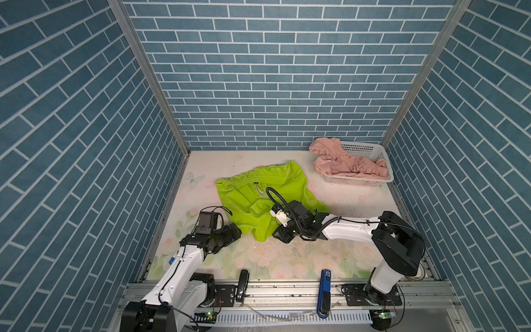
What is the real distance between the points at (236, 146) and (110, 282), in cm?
84.9
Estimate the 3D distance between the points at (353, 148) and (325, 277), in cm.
70.9
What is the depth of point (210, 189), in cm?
107.4
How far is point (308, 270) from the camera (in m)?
0.82
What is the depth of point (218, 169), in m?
1.16
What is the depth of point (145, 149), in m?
0.90
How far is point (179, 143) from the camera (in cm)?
121.6
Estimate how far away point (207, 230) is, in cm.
67.1
